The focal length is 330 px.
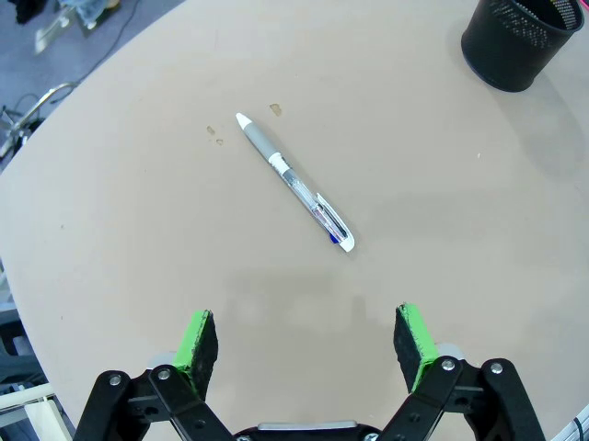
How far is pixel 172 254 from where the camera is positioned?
26.2 centimetres

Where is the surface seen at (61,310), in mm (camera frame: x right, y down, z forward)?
(-238, 88, 275)

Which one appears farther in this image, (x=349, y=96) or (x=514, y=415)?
(x=349, y=96)

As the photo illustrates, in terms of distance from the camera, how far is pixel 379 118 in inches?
9.81

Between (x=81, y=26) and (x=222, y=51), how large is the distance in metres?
1.980

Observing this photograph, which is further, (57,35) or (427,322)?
(57,35)

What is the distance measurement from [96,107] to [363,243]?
11.76 inches

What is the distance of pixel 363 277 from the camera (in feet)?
0.780

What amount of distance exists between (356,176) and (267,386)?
176mm

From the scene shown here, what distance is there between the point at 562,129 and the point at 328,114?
220 millimetres

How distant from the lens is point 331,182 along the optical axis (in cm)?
24.9

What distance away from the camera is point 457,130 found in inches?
9.40

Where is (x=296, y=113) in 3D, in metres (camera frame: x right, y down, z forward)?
(0.002, -0.090, 0.259)

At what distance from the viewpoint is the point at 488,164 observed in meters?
0.232

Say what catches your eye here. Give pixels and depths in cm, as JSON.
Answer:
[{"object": "white pen", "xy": [293, 182], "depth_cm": 24.6}]

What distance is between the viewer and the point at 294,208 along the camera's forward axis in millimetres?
251

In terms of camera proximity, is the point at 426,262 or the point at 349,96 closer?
the point at 426,262

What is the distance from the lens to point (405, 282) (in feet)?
0.763
